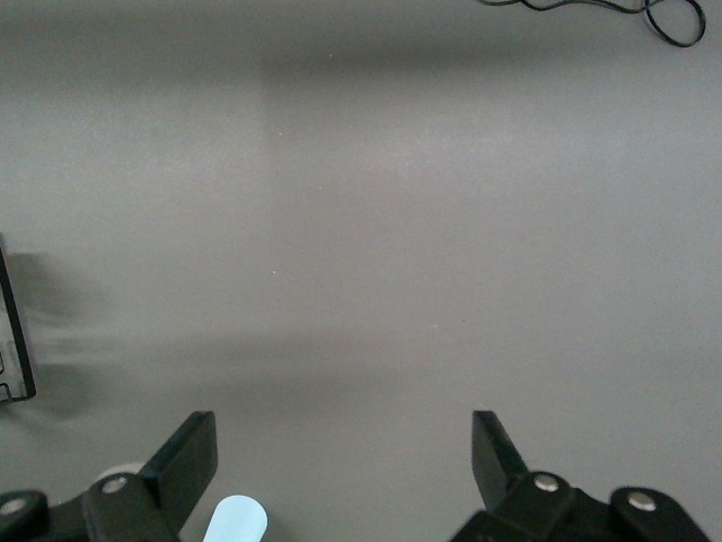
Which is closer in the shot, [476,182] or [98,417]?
[476,182]

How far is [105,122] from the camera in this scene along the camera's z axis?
0.535m

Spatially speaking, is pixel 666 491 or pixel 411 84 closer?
pixel 411 84

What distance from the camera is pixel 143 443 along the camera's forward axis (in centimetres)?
59.9

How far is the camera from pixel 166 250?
1.827ft

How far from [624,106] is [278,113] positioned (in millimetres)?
417

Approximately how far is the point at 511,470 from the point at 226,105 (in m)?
0.529

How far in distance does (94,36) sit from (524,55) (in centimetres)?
51.5

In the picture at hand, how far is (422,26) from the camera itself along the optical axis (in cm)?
51.0

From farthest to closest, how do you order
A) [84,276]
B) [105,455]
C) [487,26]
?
[105,455]
[84,276]
[487,26]

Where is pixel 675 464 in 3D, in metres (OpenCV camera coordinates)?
(0.422, 0.260, 0.586)

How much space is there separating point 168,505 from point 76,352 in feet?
1.877

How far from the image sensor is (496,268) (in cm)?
55.1

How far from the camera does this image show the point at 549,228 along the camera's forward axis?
0.542 metres

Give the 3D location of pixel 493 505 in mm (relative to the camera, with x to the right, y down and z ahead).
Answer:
(38, 68, 126)

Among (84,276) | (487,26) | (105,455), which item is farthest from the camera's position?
(105,455)

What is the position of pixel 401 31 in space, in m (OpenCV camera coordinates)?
(0.044, -0.285, 0.512)

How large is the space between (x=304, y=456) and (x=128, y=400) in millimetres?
252

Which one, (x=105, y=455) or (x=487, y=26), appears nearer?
(x=487, y=26)

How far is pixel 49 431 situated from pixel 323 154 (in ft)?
1.758

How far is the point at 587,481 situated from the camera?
59.3 centimetres

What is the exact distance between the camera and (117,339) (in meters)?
0.577

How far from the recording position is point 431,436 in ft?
1.929
